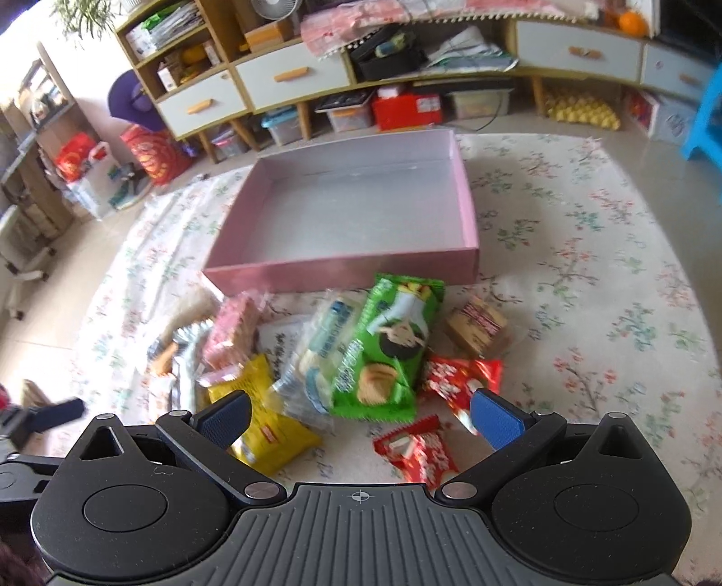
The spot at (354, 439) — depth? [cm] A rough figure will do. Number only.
23

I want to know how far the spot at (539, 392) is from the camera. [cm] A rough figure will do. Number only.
21

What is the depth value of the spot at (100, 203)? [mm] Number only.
1355

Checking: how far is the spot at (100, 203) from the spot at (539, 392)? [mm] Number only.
2027

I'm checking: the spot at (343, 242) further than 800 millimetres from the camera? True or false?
False.

